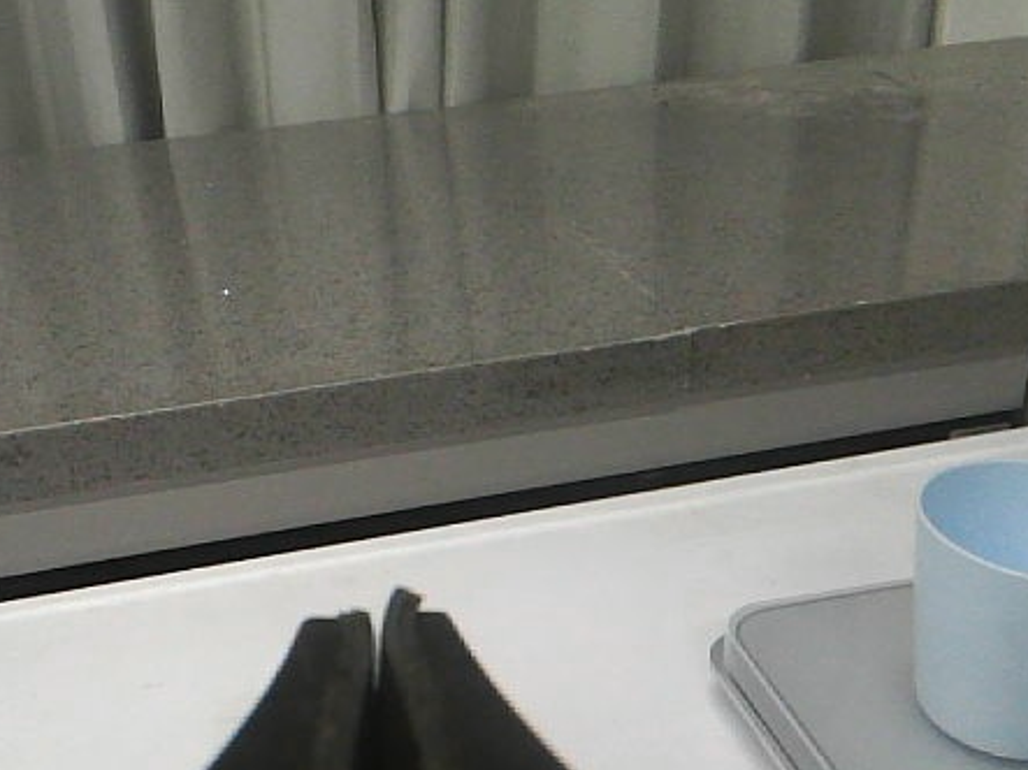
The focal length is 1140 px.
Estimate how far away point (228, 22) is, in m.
1.112
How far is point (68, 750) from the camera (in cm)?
47.9
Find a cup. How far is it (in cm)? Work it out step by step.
Pixel: (1017, 673)
Edges: (1014, 462), (1014, 757)
Apparent size = 757 - 462 = 295 px
Real size ≈ 10.1 cm
Distance = focal length * real size / apparent size = 1140 * 10.1 / 295 = 39.0 cm
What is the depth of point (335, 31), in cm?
111.1
